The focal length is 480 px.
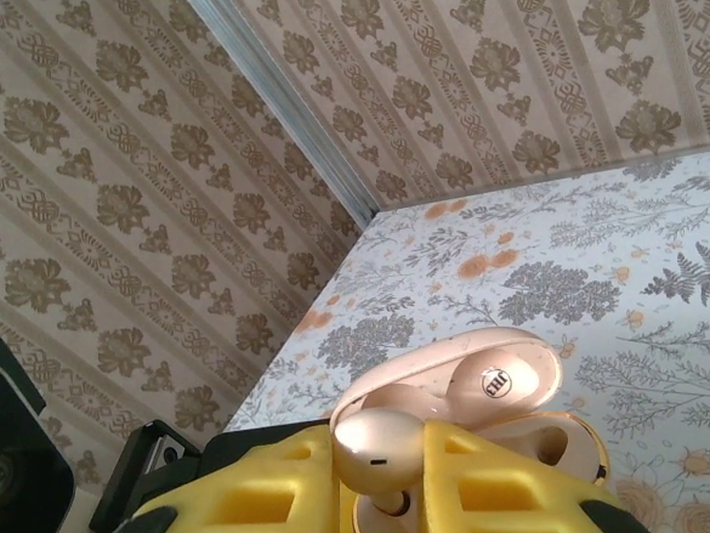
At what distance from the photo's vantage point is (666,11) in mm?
458

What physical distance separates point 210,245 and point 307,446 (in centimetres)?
68.9

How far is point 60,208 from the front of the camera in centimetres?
60.5

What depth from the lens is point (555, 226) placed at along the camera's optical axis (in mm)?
550

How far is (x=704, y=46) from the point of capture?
461 millimetres

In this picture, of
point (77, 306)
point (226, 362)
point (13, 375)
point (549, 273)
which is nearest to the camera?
point (13, 375)

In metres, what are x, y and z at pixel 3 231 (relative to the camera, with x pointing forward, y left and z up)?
(0.567, 0.415, 0.042)

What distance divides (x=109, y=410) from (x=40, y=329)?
13.6 cm

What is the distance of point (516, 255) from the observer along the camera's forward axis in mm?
554

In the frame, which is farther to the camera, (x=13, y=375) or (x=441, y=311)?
(x=441, y=311)

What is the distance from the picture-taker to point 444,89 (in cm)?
65.9

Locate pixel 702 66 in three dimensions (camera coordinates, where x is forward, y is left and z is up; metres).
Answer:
(0.474, -0.359, 0.207)

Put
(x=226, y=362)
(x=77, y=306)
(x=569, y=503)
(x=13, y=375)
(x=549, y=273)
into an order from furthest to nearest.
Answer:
(x=226, y=362), (x=77, y=306), (x=549, y=273), (x=13, y=375), (x=569, y=503)

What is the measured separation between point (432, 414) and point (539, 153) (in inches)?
24.59

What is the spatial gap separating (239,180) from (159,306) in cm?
23.5

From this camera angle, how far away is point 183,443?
157 mm

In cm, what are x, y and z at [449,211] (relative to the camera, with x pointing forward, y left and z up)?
(71.9, -14.4, 8.3)

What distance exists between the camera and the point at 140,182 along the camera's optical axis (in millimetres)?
670

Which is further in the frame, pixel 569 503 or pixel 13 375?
pixel 13 375

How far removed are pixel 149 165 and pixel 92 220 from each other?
110 millimetres

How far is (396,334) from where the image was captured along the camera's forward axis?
1.902 ft

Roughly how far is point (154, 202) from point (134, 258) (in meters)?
0.085

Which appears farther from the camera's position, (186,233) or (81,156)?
(186,233)
